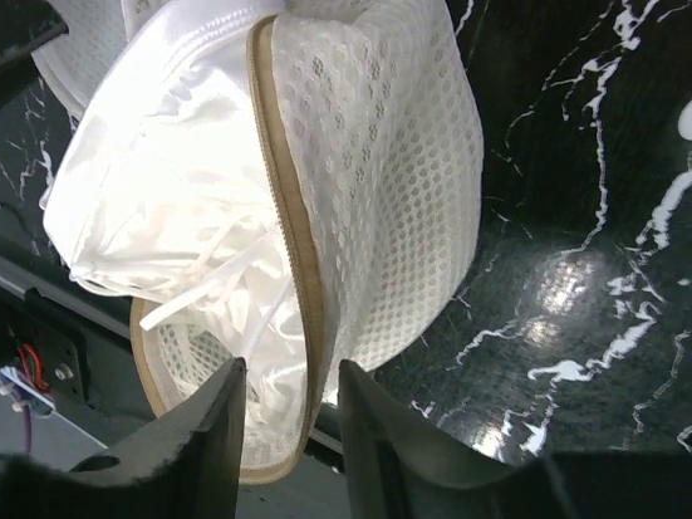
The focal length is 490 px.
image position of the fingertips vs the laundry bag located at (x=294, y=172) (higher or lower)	lower
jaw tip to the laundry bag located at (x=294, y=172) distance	7cm
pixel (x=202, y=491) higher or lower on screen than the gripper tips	lower
